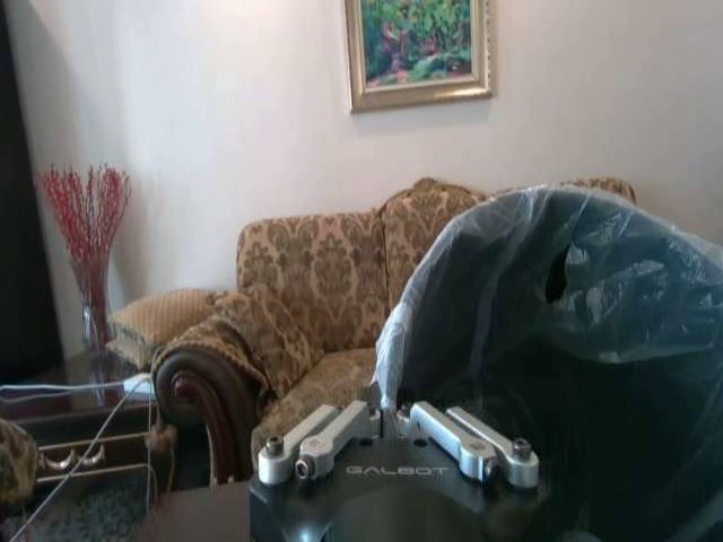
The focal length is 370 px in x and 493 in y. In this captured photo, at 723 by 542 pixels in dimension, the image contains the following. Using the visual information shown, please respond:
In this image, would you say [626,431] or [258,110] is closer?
[626,431]

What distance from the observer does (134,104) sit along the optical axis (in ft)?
6.791

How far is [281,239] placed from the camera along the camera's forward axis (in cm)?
184.2

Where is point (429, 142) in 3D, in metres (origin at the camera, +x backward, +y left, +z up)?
(-2.126, -0.372, 0.572)

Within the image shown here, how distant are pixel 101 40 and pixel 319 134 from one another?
1266 millimetres

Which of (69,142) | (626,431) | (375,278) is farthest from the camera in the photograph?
(69,142)

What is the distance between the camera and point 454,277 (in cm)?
23.6

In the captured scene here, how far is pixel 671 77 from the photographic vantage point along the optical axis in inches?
83.16

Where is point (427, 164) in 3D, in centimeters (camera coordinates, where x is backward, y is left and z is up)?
(-213.3, -36.0, 48.1)

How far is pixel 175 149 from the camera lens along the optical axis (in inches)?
82.48

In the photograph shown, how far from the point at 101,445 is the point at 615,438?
166.8 cm

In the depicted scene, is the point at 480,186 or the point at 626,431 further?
the point at 480,186

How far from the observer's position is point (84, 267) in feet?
6.284

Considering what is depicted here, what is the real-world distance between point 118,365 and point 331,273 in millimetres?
1050

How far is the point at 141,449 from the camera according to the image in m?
1.376

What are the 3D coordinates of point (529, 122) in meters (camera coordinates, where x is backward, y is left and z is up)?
(-2.124, -0.950, 0.663)

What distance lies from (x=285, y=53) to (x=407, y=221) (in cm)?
100.8

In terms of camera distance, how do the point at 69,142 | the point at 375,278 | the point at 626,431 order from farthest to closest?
1. the point at 69,142
2. the point at 375,278
3. the point at 626,431

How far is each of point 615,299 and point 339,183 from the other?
1.965 m

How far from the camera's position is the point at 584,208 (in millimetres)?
228

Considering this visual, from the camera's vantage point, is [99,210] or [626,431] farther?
[99,210]

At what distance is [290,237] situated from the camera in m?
1.845

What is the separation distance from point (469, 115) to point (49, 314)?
2561mm
